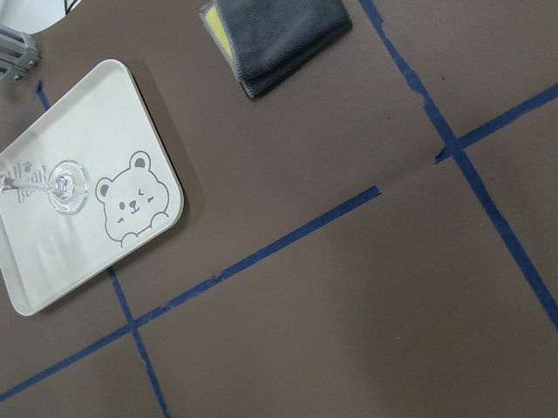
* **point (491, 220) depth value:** 0.329 m.
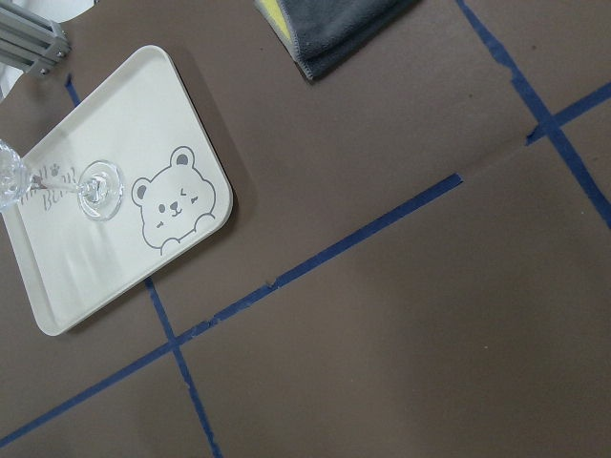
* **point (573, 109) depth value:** 0.319 m.
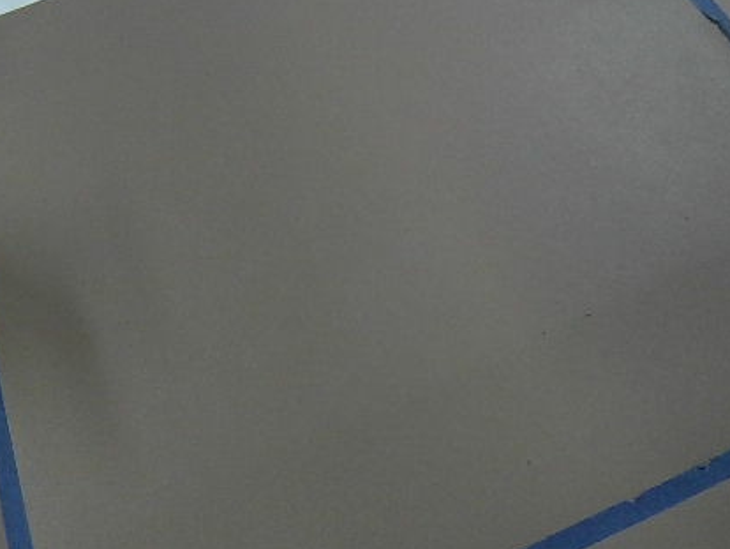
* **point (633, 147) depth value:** 0.394 m.
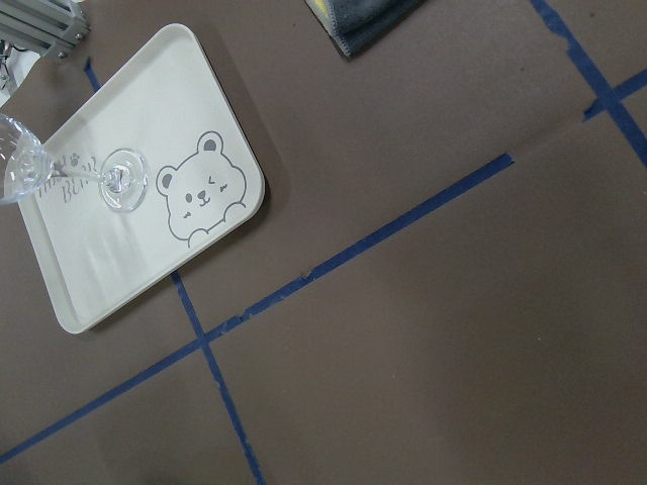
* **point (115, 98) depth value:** 0.515 m.
